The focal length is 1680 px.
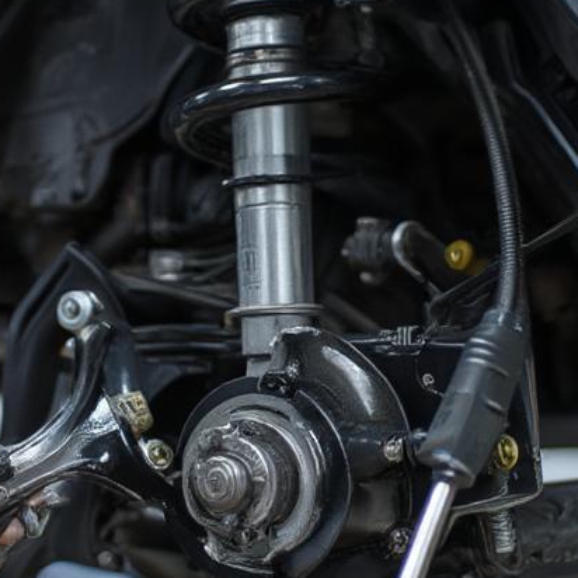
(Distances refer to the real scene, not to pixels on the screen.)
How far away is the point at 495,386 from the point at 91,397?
40 cm

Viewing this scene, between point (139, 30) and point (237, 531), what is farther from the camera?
point (139, 30)

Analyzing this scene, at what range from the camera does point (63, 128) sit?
1836mm

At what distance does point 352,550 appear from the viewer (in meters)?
1.39

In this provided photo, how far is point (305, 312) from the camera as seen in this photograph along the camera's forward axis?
1.43 m

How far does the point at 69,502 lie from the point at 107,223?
14.7 inches

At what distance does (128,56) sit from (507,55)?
43 cm

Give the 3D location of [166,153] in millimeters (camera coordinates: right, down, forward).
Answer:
(-132, -146, 1805)

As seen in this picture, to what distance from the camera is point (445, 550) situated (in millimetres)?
1466

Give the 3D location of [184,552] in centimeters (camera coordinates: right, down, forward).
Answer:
(-9, 24, 150)

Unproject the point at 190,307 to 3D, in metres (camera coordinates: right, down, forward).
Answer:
(-0.10, 0.02, 1.68)

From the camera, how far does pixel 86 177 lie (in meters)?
1.81

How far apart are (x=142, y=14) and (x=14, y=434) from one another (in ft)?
1.61

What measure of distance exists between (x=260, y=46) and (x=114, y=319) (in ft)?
0.93

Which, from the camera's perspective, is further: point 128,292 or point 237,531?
point 128,292

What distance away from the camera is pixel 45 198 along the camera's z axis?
183 cm

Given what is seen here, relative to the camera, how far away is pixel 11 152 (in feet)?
6.20

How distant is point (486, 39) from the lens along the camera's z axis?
1.57 m

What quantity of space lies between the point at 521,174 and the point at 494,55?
0.43 feet

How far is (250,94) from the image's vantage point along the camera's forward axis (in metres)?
1.43
